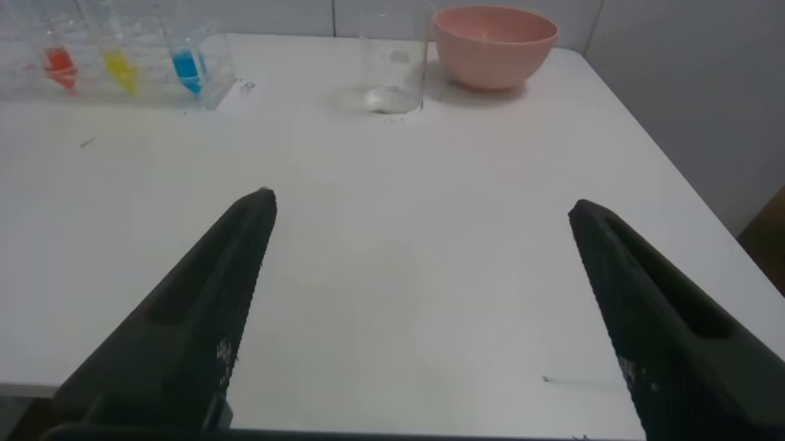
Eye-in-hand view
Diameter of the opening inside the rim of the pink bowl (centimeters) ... 13.9 cm
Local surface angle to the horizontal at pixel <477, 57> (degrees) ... 70°
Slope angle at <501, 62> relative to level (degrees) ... 72°
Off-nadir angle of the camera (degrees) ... 47°
